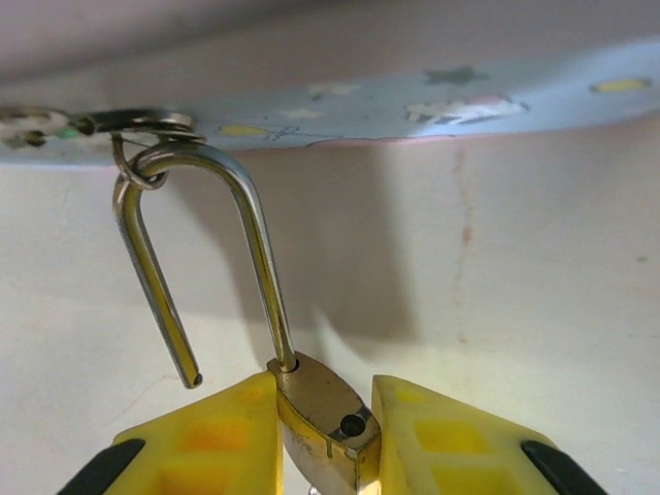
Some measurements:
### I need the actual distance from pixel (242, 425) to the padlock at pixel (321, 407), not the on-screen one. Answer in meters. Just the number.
0.018

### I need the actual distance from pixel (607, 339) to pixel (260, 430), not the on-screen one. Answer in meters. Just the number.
0.068

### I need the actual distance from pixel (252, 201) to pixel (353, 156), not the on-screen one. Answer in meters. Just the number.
0.030

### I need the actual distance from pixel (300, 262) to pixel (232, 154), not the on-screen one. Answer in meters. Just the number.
0.034

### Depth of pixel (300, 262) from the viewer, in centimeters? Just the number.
10.4

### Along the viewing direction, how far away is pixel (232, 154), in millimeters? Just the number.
108

